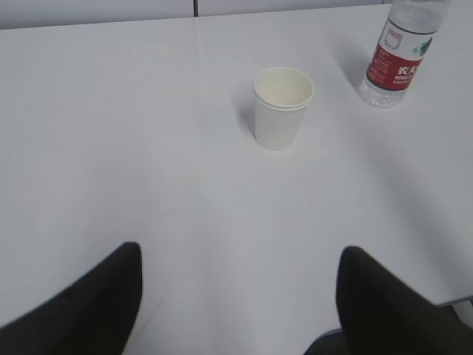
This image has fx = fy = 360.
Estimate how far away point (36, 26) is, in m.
0.646
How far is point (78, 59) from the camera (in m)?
0.552
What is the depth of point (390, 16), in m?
0.419
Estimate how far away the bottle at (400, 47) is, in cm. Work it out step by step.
Actual span ≈ 5.6 cm
Opposite edges: (379, 38), (423, 58)
Apparent span = √((423 − 379)² + (58 − 38)²) = 48 px
Depth = focal length × actual span / apparent span = 360 × 5.6 / 48 = 42.0 cm
